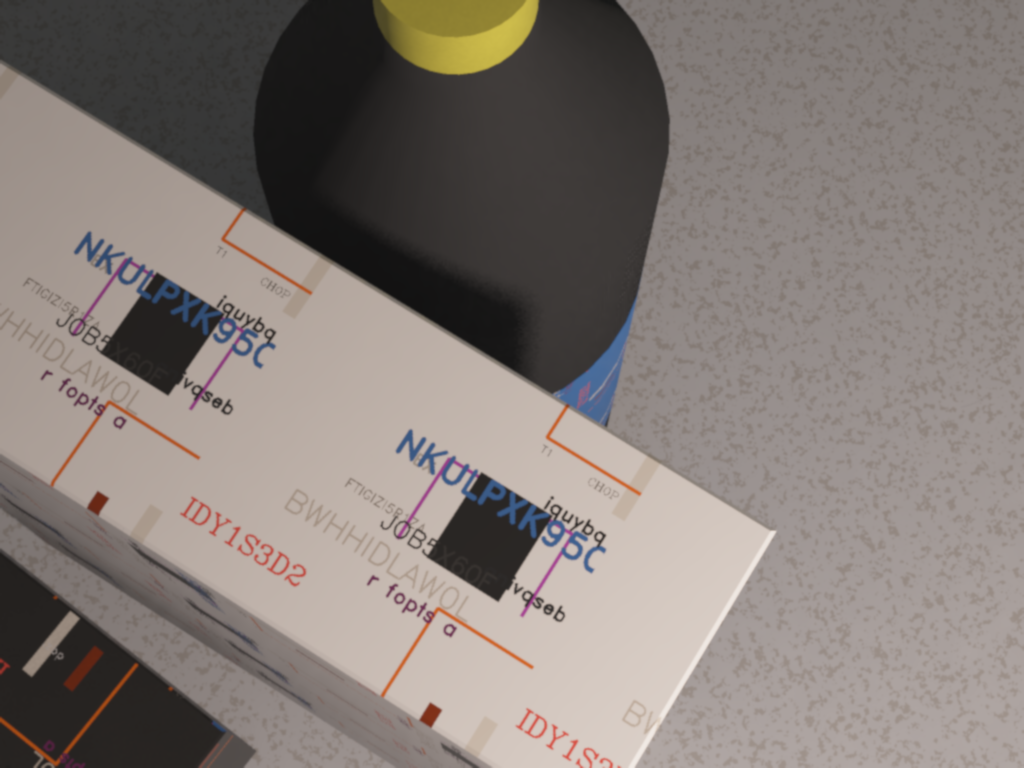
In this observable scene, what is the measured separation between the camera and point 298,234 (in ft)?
1.37

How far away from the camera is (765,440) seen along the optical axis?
2.133 ft

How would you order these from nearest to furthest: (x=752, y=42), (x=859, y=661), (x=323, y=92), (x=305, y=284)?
1. (x=305, y=284)
2. (x=323, y=92)
3. (x=859, y=661)
4. (x=752, y=42)

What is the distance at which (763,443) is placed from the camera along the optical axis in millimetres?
650

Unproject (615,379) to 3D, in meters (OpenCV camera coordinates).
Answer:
(0.029, -0.001, 0.562)

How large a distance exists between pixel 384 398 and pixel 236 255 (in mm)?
38

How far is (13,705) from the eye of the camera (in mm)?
555

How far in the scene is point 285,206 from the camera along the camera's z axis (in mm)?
418

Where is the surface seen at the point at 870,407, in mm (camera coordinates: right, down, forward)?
(115, 8, 653)

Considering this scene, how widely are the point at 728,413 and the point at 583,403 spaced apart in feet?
0.44

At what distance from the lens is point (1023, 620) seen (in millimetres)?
636

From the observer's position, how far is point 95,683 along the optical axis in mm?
557

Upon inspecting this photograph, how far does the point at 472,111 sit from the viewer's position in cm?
37.5

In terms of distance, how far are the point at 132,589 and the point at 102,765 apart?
4.9 centimetres

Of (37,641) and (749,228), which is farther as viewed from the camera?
(749,228)

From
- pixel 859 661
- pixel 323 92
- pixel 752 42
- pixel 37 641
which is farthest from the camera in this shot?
pixel 752 42

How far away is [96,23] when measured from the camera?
2.246 feet

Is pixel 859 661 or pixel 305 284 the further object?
pixel 859 661

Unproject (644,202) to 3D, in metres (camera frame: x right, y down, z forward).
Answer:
(0.027, -0.038, 0.420)

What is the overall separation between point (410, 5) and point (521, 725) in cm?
12.5

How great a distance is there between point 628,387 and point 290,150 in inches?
10.29

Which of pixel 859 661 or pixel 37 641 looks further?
pixel 859 661

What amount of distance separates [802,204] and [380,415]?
1.124ft
